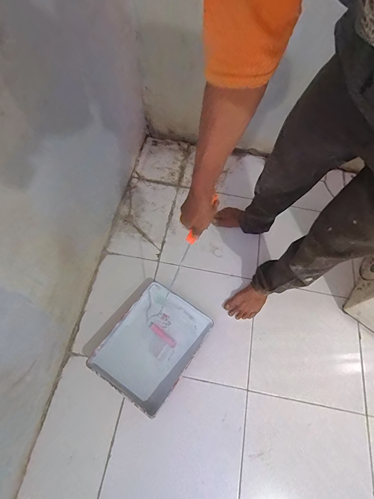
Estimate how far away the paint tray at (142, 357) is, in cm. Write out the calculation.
Edges: (189, 302), (119, 392)
Physical size ≈ 39.5 cm
Size in the image = √((189 − 119)² + (392 − 302)²) = 114 px
Focal length ≈ 270 px
Depth = focal length × physical size / size in the image = 270 × 39.5 / 114 = 93.6 cm
